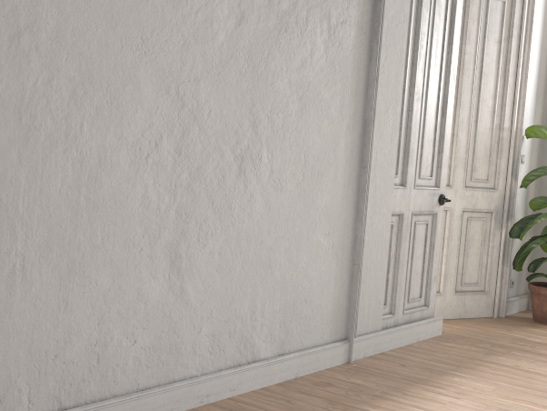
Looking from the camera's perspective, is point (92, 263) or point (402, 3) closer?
point (92, 263)

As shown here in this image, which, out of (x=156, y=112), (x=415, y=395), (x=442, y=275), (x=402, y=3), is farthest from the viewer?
(x=442, y=275)

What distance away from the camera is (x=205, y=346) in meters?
3.87

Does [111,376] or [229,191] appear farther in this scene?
[229,191]

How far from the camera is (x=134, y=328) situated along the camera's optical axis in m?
3.50

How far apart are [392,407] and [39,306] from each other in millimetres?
1813

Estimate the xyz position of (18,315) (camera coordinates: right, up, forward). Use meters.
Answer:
(-0.93, -0.41, 3.05)

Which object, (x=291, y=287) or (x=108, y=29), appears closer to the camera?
(x=108, y=29)

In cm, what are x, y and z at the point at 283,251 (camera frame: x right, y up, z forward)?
(5, -24, 426)

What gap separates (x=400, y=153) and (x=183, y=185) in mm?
1976

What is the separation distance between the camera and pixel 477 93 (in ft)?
20.8

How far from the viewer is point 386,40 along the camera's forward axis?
191 inches

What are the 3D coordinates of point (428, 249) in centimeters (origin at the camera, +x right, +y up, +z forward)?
(110, -31, 565)

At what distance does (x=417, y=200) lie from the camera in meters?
5.40

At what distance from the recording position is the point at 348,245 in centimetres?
475

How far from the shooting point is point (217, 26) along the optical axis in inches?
146

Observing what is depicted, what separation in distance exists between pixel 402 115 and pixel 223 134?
173 cm

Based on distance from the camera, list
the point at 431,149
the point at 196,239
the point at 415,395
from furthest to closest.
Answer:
the point at 431,149
the point at 415,395
the point at 196,239

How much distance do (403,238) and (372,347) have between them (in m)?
0.77

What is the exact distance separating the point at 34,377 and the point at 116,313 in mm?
431

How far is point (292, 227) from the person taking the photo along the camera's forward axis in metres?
4.30

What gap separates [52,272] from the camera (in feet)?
10.3

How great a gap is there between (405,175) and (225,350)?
1.91m
